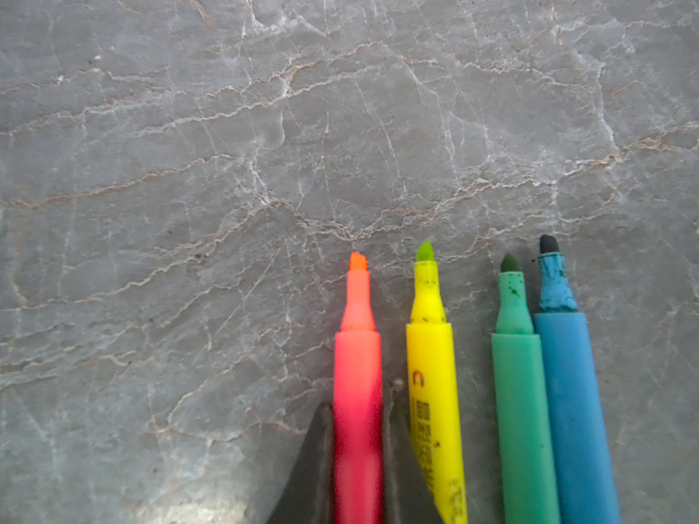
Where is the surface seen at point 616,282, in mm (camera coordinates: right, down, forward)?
(102, 7, 111)

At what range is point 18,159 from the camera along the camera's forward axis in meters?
0.112

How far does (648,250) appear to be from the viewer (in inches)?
4.46

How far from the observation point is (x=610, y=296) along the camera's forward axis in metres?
0.110

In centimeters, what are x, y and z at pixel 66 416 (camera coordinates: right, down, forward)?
(-9.1, 4.6, 9.9)

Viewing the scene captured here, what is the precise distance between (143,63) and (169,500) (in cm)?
14.9

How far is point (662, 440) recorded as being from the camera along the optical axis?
0.103 meters

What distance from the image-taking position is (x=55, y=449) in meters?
0.098

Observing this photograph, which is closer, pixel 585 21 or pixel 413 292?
pixel 413 292

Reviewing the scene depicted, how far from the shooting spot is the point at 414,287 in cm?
10.8

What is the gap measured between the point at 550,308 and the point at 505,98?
0.083m

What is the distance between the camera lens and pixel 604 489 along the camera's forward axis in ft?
0.285

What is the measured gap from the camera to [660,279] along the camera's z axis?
4.40 inches

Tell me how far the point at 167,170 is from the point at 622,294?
17.7 cm

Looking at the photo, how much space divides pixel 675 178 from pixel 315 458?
6.65 inches

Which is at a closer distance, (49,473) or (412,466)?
(412,466)
